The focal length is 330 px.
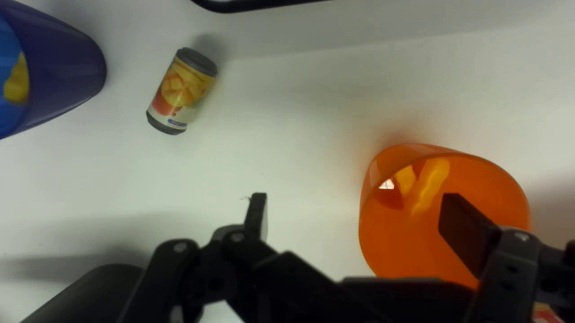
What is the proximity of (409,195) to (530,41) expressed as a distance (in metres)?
0.118

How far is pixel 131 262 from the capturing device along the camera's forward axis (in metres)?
0.275

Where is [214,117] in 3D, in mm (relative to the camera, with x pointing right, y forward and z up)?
(-52, 233, 31)

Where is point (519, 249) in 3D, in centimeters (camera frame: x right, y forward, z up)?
(7.5, 10.7, -2.8)

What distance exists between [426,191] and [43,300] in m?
0.337

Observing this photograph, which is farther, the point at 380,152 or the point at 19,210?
the point at 19,210

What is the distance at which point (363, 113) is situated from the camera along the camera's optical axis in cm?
22.2

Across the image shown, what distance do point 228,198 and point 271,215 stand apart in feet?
0.114

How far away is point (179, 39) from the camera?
22.0 centimetres

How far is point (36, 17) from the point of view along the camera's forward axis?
0.177 metres

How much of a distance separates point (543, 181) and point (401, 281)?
190 millimetres

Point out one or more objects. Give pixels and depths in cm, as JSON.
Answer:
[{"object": "upright orange cup", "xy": [413, 229], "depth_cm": 22.3}]

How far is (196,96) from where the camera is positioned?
0.208 meters

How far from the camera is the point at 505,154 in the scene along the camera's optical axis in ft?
0.725

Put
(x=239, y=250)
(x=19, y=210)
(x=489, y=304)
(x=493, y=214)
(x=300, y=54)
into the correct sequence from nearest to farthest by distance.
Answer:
(x=489, y=304)
(x=239, y=250)
(x=493, y=214)
(x=300, y=54)
(x=19, y=210)

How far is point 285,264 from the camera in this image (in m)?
0.094

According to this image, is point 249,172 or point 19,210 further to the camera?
point 19,210

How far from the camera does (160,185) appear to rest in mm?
252
